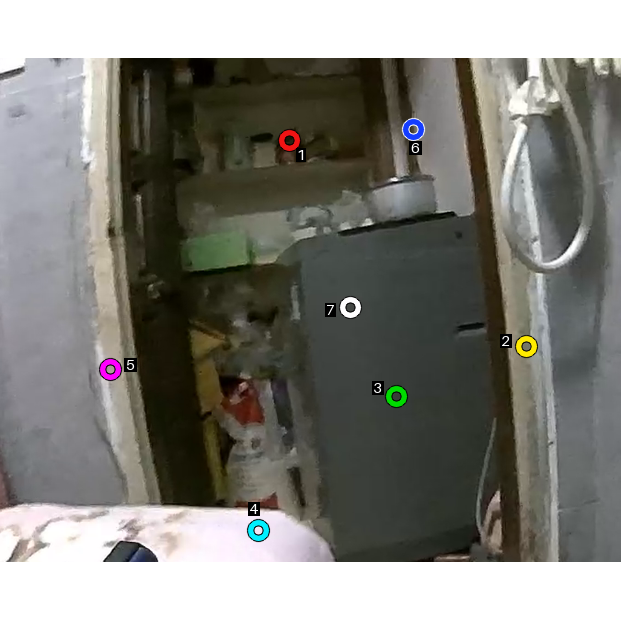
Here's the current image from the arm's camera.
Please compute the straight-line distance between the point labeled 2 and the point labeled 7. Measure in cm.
44
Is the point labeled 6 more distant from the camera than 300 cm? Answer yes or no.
no
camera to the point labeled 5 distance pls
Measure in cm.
88
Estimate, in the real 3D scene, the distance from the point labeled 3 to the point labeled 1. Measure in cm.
129
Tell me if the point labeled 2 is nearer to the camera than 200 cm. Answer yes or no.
yes
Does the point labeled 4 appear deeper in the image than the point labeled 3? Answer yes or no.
no
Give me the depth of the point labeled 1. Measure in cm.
218
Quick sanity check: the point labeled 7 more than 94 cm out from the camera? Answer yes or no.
yes
